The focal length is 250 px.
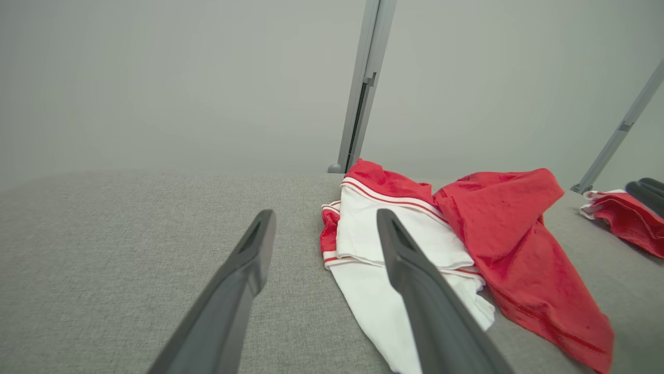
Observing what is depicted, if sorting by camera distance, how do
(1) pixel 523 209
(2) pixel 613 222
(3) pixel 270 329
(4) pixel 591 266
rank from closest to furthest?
(3) pixel 270 329 → (1) pixel 523 209 → (4) pixel 591 266 → (2) pixel 613 222

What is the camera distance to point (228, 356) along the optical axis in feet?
0.198

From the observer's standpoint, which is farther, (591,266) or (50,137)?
(50,137)

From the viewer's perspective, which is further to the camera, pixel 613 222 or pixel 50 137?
pixel 50 137

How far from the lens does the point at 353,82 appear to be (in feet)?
2.156

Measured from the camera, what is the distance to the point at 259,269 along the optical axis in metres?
0.081

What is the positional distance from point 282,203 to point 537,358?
0.287 meters

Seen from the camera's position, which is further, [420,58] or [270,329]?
[420,58]

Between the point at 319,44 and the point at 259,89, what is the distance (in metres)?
0.179

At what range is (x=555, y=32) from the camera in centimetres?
68.4

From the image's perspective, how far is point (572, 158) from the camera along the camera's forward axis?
94.1 cm

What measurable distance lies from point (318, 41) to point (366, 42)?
0.120 meters

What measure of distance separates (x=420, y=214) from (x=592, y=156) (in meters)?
1.161

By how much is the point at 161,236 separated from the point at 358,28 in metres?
0.608

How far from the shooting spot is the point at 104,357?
15.1cm

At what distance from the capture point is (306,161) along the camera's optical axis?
0.744 metres

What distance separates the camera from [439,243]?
259mm

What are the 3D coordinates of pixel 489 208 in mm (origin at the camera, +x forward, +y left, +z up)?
(263, -164, -9)

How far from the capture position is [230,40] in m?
0.550

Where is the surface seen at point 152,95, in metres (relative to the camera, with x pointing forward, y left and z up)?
(0.570, 0.415, 0.239)

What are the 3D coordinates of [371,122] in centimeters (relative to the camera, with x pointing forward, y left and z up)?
(72.5, -11.0, 21.7)

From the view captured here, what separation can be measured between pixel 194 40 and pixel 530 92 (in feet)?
3.085

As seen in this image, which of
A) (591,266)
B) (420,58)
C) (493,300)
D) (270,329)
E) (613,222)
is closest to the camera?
(270,329)
